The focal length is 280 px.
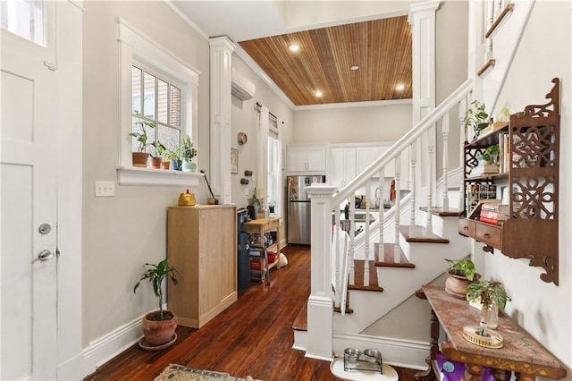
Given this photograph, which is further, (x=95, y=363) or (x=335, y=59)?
(x=335, y=59)

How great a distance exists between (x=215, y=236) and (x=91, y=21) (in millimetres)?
1967

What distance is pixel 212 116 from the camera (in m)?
3.27

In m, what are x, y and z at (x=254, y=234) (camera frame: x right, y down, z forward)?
(-0.45, 0.63, 3.91)

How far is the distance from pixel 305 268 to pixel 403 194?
267 centimetres

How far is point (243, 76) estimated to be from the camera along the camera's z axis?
3.98m

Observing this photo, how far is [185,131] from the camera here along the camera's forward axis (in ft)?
9.73

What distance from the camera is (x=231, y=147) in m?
3.84

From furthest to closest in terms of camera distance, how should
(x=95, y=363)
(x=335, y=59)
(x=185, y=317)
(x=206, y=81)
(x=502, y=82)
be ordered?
(x=335, y=59) > (x=206, y=81) > (x=185, y=317) > (x=95, y=363) > (x=502, y=82)

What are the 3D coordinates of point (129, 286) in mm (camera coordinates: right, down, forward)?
(-1274, 780, 2234)

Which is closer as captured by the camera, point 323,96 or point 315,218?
point 315,218

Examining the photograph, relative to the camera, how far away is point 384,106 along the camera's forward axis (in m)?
6.19

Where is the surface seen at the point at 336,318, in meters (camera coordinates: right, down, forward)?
(0.38, 0.97, 2.07)

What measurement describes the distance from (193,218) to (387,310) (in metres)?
1.79

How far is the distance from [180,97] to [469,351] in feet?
10.3

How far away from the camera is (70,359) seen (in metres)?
1.75

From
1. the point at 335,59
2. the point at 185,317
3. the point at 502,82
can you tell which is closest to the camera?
the point at 502,82

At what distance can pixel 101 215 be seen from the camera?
201 cm

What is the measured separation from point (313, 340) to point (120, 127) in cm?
221

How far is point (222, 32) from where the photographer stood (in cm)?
321

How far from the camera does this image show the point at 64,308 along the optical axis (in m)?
1.74

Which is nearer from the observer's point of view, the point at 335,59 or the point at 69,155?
the point at 69,155

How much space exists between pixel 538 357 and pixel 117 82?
2.95 meters
